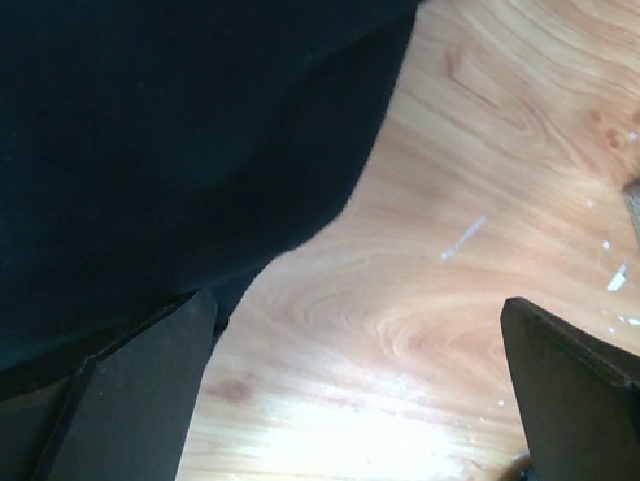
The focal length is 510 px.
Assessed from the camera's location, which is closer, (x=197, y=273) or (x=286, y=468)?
(x=197, y=273)

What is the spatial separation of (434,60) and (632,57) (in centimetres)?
6.8

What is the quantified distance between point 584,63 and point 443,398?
16.1 cm

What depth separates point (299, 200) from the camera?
14.4cm

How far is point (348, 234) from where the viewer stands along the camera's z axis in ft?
0.541

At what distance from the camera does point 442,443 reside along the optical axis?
268mm

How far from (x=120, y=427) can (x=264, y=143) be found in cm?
7.3

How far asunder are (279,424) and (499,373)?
0.350ft

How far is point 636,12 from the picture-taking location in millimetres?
140

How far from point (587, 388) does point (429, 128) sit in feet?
0.281

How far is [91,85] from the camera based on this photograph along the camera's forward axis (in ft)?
0.373

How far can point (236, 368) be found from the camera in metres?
0.190

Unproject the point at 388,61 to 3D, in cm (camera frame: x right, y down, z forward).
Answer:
(1.8, -4.6, 13.0)

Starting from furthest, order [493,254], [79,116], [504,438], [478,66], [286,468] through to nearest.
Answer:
[504,438]
[286,468]
[493,254]
[478,66]
[79,116]

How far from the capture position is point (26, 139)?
0.116 m

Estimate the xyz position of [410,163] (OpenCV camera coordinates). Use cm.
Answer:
(2.8, -2.4, 15.3)

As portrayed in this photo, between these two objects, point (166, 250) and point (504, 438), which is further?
point (504, 438)

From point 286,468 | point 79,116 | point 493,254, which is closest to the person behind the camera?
point 79,116

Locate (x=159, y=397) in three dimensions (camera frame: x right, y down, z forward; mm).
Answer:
(-35, 35, 115)

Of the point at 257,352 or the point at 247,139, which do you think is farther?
the point at 257,352

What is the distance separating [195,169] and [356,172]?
4.5cm

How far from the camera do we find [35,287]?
0.136 m

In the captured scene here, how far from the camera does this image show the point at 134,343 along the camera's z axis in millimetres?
103
